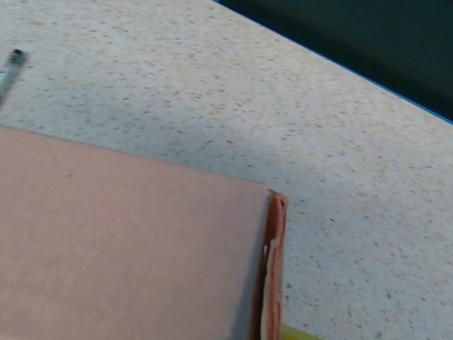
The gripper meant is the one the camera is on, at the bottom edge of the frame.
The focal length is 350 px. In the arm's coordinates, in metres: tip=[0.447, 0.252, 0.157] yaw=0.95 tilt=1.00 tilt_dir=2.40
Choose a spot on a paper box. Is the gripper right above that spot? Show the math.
Paper box: pixel (117, 274)
Spot straight below the gripper: (243, 338)
Gap right in the image ≈ -0.032 m
Gap up in the image ≈ 0.010 m
Image right, in the arm's axes = (cos(yaw), sin(yaw)) = (cos(0.95), sin(0.95)) = (0.582, 0.813)
Image up, in the arm's axes = (-sin(yaw), cos(yaw)) = (-0.813, 0.582)
Move = gap right · image right + gap up · image up = -0.032 · (0.582, 0.813) + 0.010 · (-0.813, 0.582) = (-0.027, -0.020) m
Target = tip + move = (0.447, 0.252) + (-0.027, -0.020) = (0.420, 0.232) m
Length of the move = √((-0.027)² + (-0.020)²) = 0.034 m
Lined up (within 0.02 m)? 0.034 ≥ 0.02, so no
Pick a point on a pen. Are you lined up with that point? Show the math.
Pen: pixel (7, 75)
Spot straight below the gripper: (243, 338)
Gap right in the image ≈ -0.181 m
Gap up in the image ≈ 0.236 m
Image right, in the arm's axes = (cos(yaw), sin(yaw)) = (cos(0.95), sin(0.95)) = (0.582, 0.813)
Image up, in the arm's axes = (-sin(yaw), cos(yaw)) = (-0.813, 0.582)
Move = gap right · image right + gap up · image up = -0.181 · (0.582, 0.813) + 0.236 · (-0.813, 0.582) = (-0.297, -0.010) m
Target = tip + move = (0.447, 0.252) + (-0.297, -0.010) = (0.150, 0.242) m
Length of the move = √((-0.297)² + (-0.010)²) = 0.297 m
Lined up (within 0.02 m)? 0.297 ≥ 0.02, so no
